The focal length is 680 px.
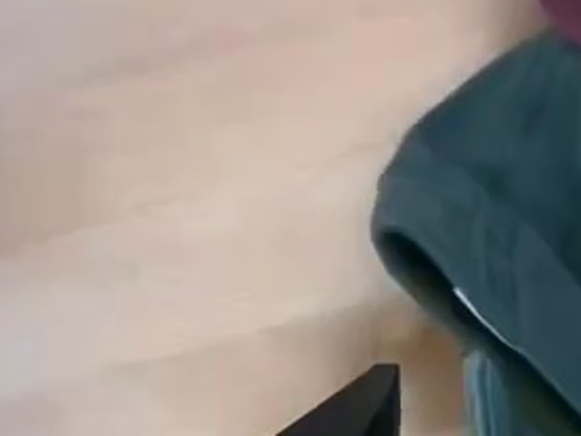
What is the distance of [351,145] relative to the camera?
218 millimetres

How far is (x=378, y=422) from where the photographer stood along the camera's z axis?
87mm

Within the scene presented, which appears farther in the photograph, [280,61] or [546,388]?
[280,61]

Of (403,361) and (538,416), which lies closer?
(538,416)

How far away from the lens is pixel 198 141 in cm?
22.5

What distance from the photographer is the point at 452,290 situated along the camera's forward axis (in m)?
0.16

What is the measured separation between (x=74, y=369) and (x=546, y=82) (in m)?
0.17

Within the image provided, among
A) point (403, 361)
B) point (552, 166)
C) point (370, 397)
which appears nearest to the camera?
point (370, 397)

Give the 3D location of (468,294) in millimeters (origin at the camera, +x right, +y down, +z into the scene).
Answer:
(41, 18, 153)

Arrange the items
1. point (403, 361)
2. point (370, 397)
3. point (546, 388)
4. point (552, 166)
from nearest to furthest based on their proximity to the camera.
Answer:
point (370, 397), point (546, 388), point (552, 166), point (403, 361)

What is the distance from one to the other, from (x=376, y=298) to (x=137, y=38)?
0.365 ft

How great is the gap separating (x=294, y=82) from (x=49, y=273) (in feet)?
0.32

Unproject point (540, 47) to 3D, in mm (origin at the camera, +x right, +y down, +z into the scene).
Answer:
(74, -51, 196)

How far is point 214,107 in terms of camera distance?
226 mm

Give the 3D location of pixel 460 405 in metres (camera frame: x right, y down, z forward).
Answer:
(0.053, 0.059, 0.206)

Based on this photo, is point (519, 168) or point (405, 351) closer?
point (519, 168)

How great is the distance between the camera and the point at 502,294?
160mm

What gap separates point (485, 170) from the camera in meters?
0.19

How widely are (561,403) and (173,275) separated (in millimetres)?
125

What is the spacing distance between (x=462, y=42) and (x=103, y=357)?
0.15 metres

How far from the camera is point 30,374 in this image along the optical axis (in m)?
0.23

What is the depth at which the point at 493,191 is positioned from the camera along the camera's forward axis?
18.3 centimetres

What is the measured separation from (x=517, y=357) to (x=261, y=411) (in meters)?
0.09
